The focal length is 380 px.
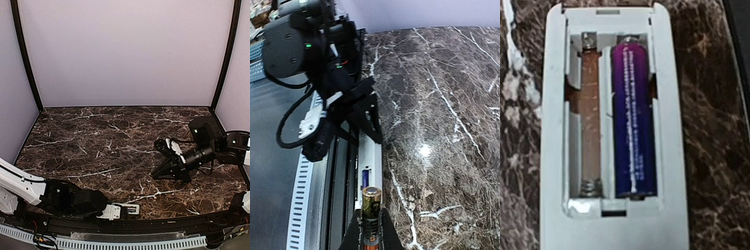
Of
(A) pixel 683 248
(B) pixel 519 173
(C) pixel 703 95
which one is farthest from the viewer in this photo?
(B) pixel 519 173

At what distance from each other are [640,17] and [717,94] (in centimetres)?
3.7

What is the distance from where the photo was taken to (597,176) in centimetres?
9.2

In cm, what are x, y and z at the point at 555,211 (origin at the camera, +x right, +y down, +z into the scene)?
(-1.7, 2.0, 8.6)

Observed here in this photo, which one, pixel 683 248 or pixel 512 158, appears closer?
pixel 683 248

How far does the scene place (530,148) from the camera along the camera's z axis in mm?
155

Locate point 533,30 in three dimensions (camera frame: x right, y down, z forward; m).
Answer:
(-0.041, -0.044, 0.163)

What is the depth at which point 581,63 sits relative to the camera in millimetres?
104

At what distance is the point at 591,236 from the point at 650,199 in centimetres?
1.6

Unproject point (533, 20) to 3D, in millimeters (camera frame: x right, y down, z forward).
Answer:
(-41, -49, 164)

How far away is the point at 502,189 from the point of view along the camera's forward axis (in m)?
0.159

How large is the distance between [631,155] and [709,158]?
0.127ft

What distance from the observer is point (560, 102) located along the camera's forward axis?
0.313 ft

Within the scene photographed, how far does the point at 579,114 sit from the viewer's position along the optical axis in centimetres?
9.8

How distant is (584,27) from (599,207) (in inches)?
1.98

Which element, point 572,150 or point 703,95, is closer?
point 572,150

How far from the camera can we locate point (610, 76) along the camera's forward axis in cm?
10.0

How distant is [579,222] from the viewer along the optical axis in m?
0.085

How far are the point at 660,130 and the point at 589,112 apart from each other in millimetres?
19

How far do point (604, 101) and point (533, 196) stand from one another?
0.233 feet

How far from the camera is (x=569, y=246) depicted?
0.272 ft

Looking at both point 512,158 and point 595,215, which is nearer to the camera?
point 595,215

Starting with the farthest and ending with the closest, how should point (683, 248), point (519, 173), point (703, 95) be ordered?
point (519, 173) > point (703, 95) > point (683, 248)
